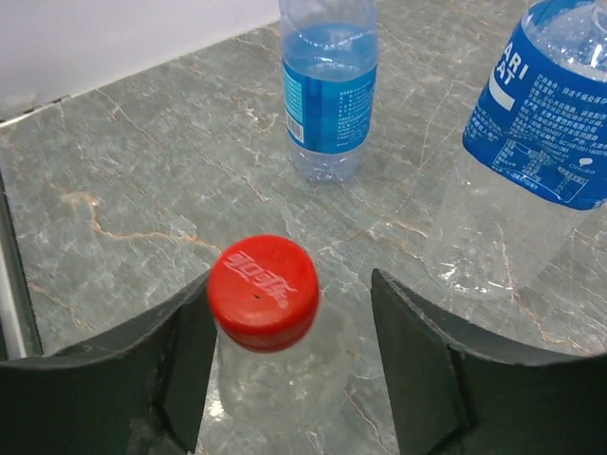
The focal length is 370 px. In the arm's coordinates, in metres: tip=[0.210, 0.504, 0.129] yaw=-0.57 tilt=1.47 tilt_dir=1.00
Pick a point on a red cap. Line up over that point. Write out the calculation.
Red cap: pixel (262, 288)
Going straight down, the gripper lands at: (297, 279)
Gap right in the image ≈ -0.010 m
Gap up in the image ≈ -0.020 m
Image right, in the arm's axes = (cos(yaw), sin(yaw)) = (cos(-0.57), sin(-0.57)) = (0.842, -0.540)
Image up, in the arm's axes = (-sin(yaw), cos(yaw)) = (0.540, 0.842)
Move = gap right × image right + gap up × image up = -0.010 × (0.842, -0.540) + (-0.020) × (0.540, 0.842) = (-0.019, -0.011) m
Goal = tip + move = (0.210, 0.504) + (-0.019, -0.011) = (0.191, 0.493) m
Distance to move = √((-0.019)² + (-0.011)²) = 0.022 m
Lined up to begin with (within 0.02 m)? 0.022 ≥ 0.02, so no
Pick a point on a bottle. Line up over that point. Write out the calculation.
Bottle: pixel (327, 35)
Going straight down, the gripper lands at: (297, 279)
Gap right in the image ≈ 0.018 m
Gap up in the image ≈ 0.135 m
Image right, in the arm's axes = (cos(yaw), sin(yaw)) = (cos(-0.57), sin(-0.57)) = (0.842, -0.540)
Image up, in the arm's axes = (-sin(yaw), cos(yaw)) = (0.540, 0.842)
Move = gap right × image right + gap up × image up = 0.018 × (0.842, -0.540) + 0.135 × (0.540, 0.842) = (0.088, 0.104) m
Goal = tip + move = (0.210, 0.504) + (0.088, 0.104) = (0.298, 0.608) m
Distance to move = √(0.088² + 0.104²) = 0.136 m
Lined up to begin with (within 0.02 m)? 0.136 ≥ 0.02, so no
